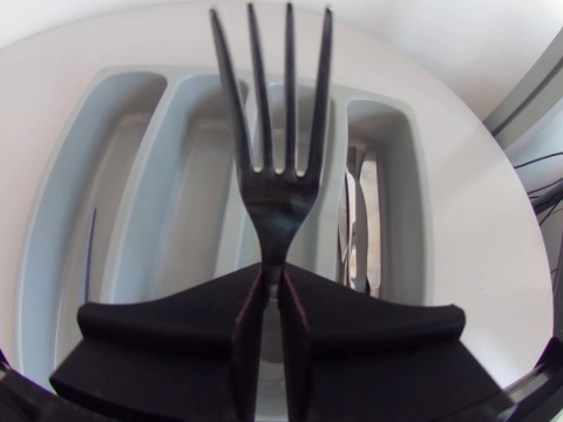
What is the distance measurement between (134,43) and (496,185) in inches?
20.47

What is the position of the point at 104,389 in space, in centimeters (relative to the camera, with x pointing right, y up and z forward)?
(-3.2, -3.4, 3.3)

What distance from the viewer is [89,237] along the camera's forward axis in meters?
0.180

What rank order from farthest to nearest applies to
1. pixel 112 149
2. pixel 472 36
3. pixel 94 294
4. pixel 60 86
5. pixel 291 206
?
pixel 472 36
pixel 60 86
pixel 112 149
pixel 94 294
pixel 291 206

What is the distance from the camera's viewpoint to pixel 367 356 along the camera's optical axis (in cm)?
4.7

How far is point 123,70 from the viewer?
0.176 meters

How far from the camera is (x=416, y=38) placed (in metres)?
0.387

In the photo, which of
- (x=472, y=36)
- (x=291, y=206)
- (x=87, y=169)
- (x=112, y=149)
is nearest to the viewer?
(x=291, y=206)

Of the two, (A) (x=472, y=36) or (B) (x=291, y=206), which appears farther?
(A) (x=472, y=36)

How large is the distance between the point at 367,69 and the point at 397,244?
23.5 cm

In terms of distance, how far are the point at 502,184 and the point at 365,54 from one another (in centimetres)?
25.8

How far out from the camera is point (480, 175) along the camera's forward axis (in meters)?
0.258

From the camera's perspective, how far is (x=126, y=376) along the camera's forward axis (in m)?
0.037

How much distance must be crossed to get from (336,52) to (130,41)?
29.0 cm

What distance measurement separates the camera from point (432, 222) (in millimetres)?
161

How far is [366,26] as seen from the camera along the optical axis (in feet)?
1.259

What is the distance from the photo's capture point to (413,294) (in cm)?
15.4

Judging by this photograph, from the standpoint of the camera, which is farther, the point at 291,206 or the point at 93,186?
the point at 93,186

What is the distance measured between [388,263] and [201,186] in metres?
0.159

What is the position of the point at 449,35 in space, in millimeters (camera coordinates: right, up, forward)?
(336, 338, 361)

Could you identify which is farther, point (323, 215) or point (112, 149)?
point (112, 149)

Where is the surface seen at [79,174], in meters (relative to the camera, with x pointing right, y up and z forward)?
(-0.172, 0.029, 0.178)

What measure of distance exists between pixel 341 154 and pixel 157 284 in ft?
0.530
